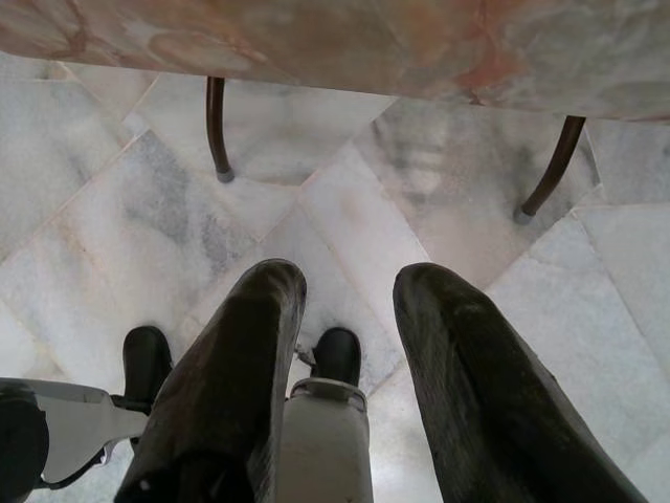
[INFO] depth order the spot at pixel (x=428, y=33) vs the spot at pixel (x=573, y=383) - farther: the spot at pixel (x=573, y=383)
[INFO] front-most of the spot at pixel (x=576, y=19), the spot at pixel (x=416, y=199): the spot at pixel (x=576, y=19)
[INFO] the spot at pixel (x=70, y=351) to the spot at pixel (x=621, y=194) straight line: 91.3 cm
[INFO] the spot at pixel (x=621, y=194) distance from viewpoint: 65.6 cm
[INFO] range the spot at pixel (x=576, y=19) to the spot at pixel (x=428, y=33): 10.0 cm
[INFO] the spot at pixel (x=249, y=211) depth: 67.1 cm
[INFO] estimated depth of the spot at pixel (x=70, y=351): 67.6 cm
